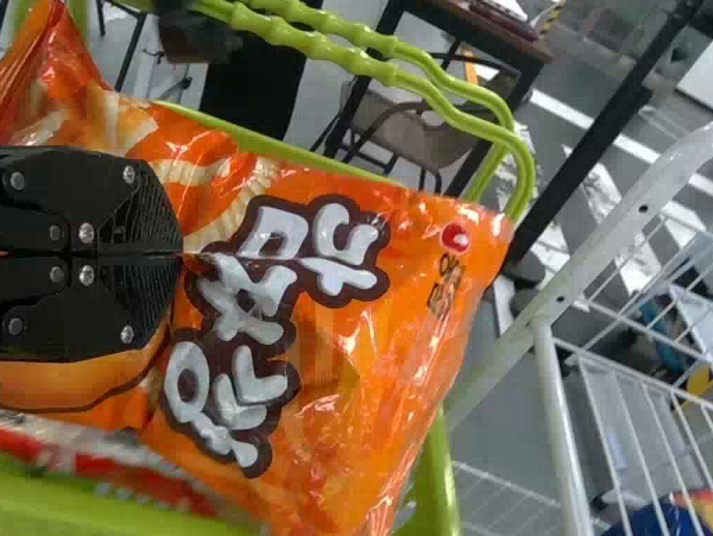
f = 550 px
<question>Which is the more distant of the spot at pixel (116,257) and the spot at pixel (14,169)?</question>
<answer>The spot at pixel (116,257)</answer>
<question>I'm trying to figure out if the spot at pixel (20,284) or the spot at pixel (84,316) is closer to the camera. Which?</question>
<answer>The spot at pixel (20,284)</answer>
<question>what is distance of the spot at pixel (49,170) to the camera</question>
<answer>11.8 cm</answer>
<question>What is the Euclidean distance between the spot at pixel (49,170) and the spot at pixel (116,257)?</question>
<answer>3.0 cm</answer>
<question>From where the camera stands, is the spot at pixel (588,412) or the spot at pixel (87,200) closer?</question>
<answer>The spot at pixel (87,200)</answer>
